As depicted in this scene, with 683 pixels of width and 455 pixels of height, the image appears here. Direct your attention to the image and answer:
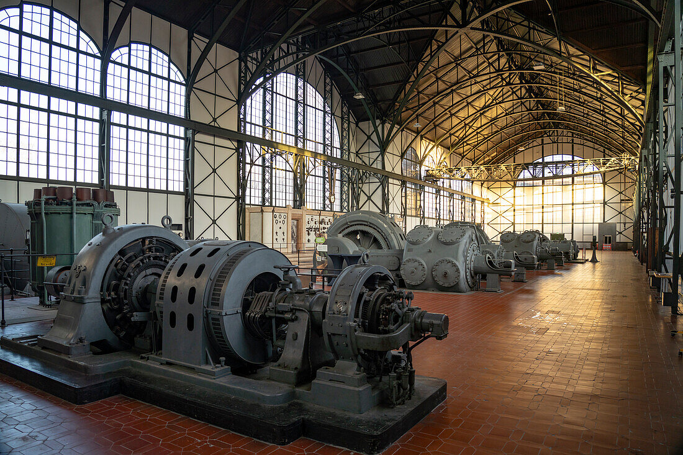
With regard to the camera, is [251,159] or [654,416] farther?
[251,159]

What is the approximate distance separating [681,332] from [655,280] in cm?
753

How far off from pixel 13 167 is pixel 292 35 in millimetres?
12534

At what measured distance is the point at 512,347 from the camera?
6566 millimetres

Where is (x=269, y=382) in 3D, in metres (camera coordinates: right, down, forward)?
(-0.66, 1.41, 4.11)

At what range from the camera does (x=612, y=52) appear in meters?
19.6

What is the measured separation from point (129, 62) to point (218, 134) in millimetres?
4174

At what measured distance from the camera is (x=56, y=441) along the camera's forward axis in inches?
139

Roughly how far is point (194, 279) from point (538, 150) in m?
48.2

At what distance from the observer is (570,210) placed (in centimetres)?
4569

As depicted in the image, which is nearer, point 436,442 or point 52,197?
point 436,442

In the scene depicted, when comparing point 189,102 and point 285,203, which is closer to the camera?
point 189,102

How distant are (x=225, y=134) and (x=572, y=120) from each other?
111ft

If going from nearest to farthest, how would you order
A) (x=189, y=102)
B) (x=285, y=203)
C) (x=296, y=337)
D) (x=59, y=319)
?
(x=296, y=337) < (x=59, y=319) < (x=189, y=102) < (x=285, y=203)

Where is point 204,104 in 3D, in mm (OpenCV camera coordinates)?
(-6029, -5414, 19875)

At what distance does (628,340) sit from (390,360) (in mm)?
4856

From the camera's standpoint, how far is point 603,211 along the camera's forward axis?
4425cm

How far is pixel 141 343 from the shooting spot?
207 inches

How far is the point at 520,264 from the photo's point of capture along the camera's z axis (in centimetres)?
1656

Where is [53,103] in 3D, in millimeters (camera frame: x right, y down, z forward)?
(-9421, -4056, 14742)

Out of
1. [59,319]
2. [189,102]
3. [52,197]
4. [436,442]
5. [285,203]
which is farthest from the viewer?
[285,203]

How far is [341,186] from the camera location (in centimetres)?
2892

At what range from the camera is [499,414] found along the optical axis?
406 centimetres
